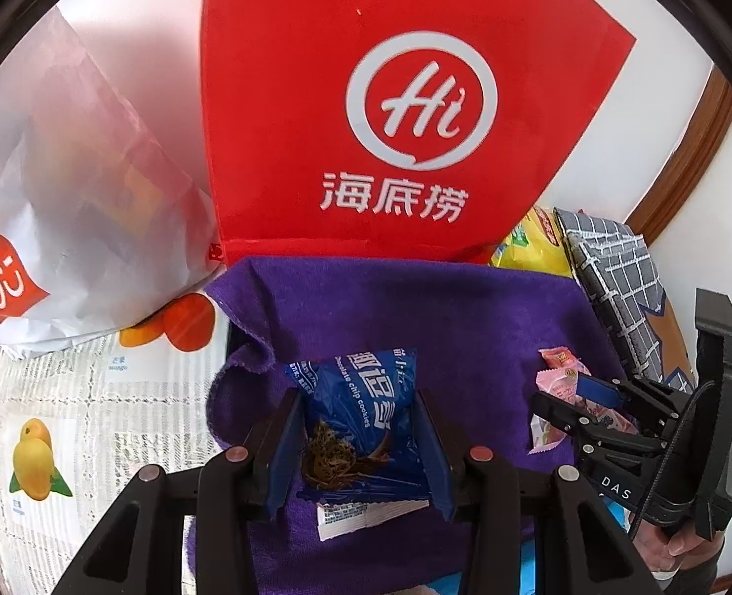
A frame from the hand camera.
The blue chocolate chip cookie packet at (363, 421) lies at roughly 0.098 m from the camera.
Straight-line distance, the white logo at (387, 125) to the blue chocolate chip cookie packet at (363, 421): 0.140 m.
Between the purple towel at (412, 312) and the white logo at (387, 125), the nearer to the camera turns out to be the white logo.
